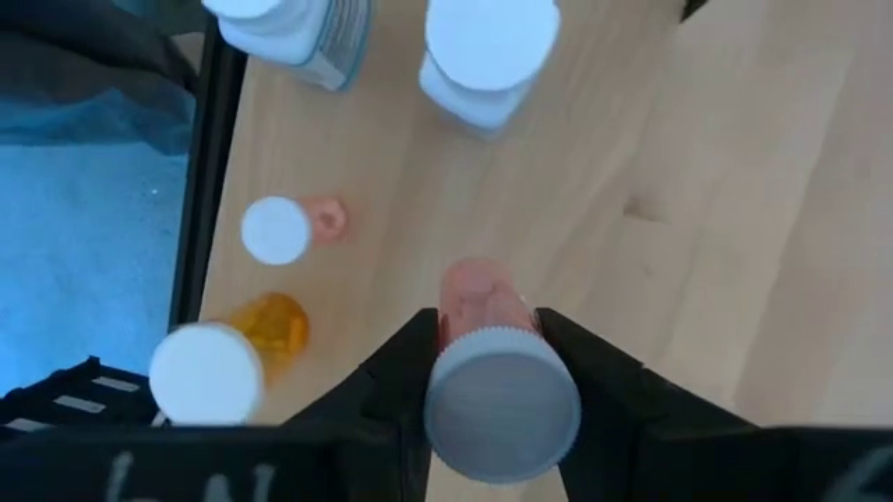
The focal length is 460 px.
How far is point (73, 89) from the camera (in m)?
0.665
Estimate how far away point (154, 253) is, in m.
1.149
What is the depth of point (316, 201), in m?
0.227
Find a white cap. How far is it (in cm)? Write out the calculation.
Pixel: (205, 370)
Opposite edges: (149, 374), (263, 374)
Apparent size = 263 - 149 = 114 px
Actual size ~ 4.5 cm
Depth = focal length * actual size / apparent size = 460 * 4.5 / 114 = 18.2 cm
